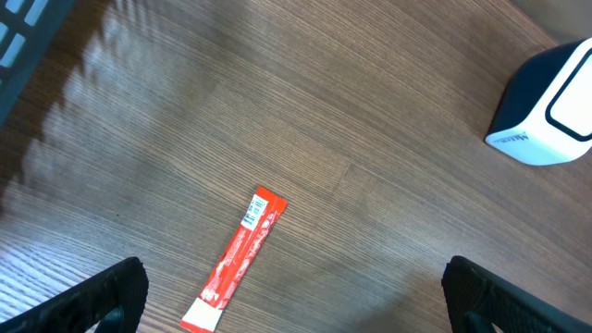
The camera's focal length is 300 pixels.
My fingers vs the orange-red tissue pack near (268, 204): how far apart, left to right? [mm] Close to 29mm to the left.
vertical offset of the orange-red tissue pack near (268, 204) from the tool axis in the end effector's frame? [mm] Go 101mm down.
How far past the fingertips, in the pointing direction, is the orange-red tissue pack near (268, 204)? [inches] Approximately 7.6in.
